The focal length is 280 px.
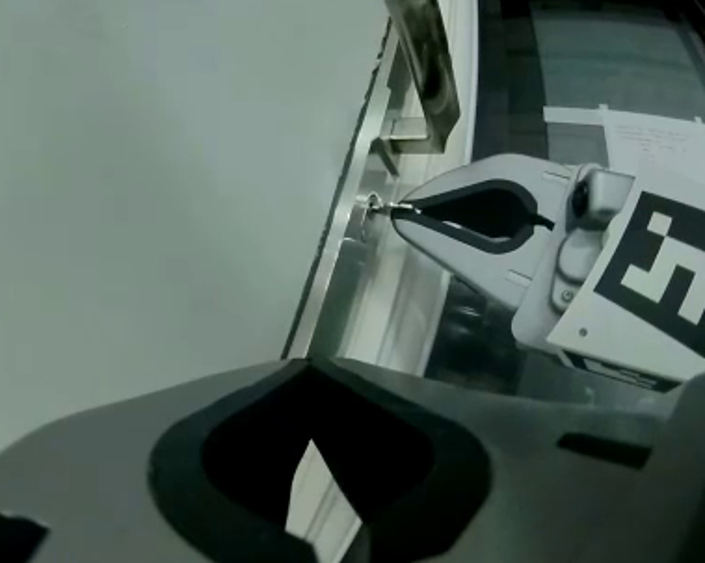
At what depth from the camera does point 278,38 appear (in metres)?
0.10

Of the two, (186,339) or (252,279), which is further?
(252,279)

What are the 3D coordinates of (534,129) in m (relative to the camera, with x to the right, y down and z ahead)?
(0.481, -0.361, 0.599)

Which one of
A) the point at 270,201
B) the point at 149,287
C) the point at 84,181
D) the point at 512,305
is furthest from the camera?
the point at 512,305

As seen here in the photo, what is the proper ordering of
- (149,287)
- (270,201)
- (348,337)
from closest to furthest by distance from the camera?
(149,287), (270,201), (348,337)

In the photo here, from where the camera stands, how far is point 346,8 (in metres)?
0.14

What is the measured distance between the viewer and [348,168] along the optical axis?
0.623 ft

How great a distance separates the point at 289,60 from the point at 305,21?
32 millimetres

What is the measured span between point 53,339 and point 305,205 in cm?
14.0

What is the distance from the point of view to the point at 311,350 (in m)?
0.19

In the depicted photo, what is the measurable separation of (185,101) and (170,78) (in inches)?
0.41

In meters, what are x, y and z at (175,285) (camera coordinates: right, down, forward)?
(-0.071, 0.004, 0.100)

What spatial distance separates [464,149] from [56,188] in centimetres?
39.1

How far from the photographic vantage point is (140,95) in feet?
0.21

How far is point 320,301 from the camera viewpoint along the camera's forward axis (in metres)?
0.18

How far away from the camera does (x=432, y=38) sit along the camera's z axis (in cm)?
11.4

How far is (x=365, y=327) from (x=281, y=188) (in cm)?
14.9

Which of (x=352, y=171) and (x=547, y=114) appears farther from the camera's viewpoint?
(x=547, y=114)

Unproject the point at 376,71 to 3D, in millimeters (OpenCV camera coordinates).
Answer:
(26, -173, 194)

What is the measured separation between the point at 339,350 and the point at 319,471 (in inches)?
4.60

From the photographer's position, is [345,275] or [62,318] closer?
[62,318]

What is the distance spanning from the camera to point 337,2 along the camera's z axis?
0.434 ft

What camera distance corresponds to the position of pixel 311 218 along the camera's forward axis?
170mm
